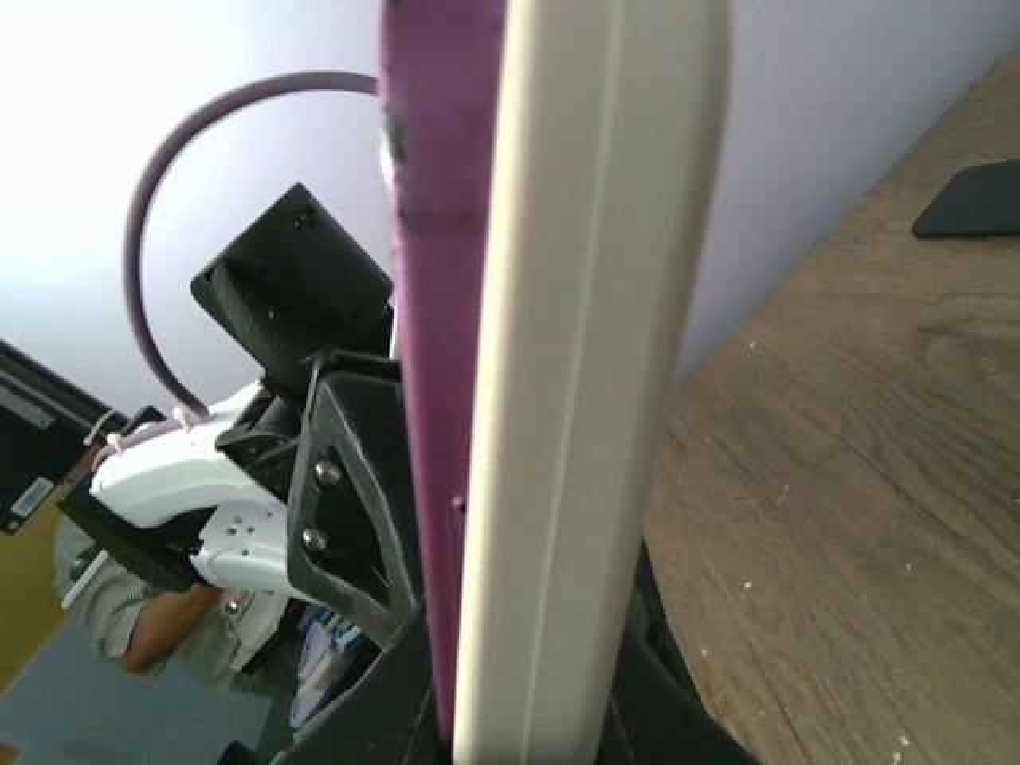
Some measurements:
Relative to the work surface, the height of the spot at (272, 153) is forty-six centimetres.
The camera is thirty-three centimetres above the work surface.
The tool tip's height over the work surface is twenty-nine centimetres.
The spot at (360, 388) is thirty-one centimetres above the work surface.
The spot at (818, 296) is zero centimetres above the work surface.
